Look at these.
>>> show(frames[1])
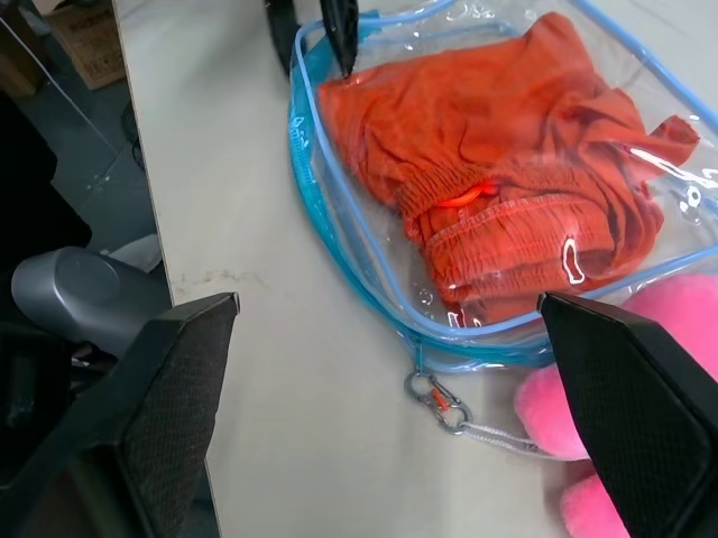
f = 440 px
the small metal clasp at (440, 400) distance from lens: 19.4 cm.
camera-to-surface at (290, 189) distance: 27.2 cm.
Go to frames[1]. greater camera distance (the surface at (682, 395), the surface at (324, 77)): The surface at (324, 77).
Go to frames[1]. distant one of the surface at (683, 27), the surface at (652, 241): The surface at (683, 27).
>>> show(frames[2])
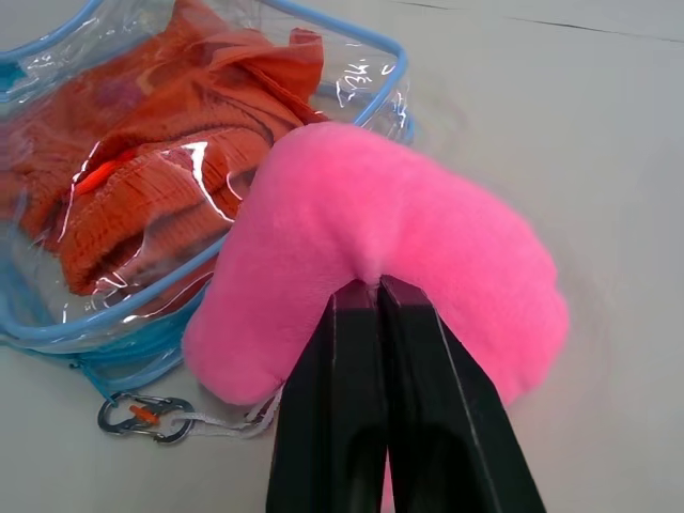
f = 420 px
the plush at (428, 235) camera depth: 9.8 cm.
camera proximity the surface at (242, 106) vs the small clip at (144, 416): The small clip at (144, 416).
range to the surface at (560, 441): 10.9 cm.
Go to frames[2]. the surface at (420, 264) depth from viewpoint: 9.7 cm.
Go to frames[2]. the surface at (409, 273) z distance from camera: 9.7 cm.
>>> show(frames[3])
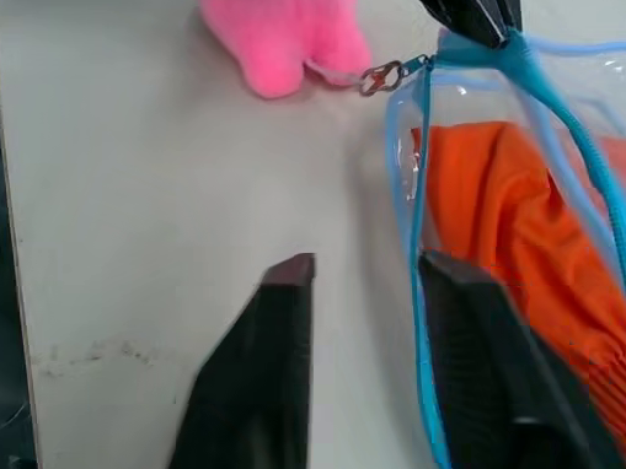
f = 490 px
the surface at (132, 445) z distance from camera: 15.7 cm.
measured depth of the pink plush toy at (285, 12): 24.3 cm.
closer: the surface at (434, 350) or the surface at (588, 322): The surface at (434, 350).
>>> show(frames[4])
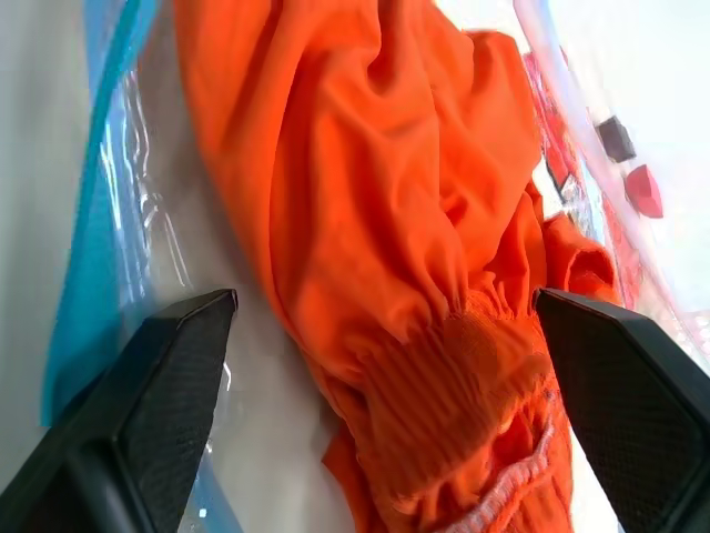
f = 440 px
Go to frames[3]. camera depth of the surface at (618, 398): 15.7 cm.
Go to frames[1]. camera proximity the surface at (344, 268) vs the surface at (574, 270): The surface at (574, 270).
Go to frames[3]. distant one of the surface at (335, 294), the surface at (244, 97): The surface at (244, 97).
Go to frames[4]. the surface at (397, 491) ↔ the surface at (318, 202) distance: 6.4 cm.
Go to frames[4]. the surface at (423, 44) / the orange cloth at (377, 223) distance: 6.8 cm.
